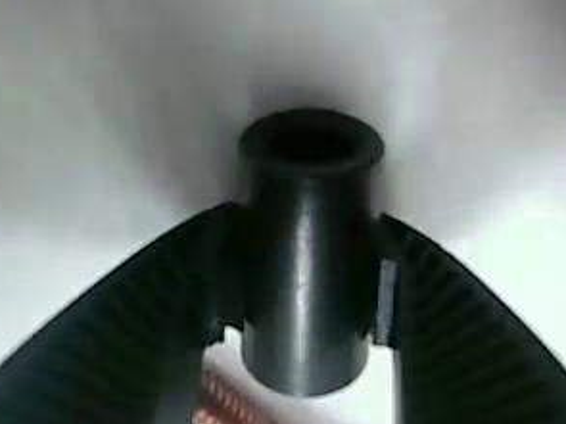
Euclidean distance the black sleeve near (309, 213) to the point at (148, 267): 22mm
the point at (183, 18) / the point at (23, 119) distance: 25mm
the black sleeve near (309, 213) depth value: 100mm
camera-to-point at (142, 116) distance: 107mm
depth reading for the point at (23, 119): 108mm
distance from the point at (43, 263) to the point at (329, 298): 41mm
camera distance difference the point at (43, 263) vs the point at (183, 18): 22mm
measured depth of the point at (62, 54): 103mm
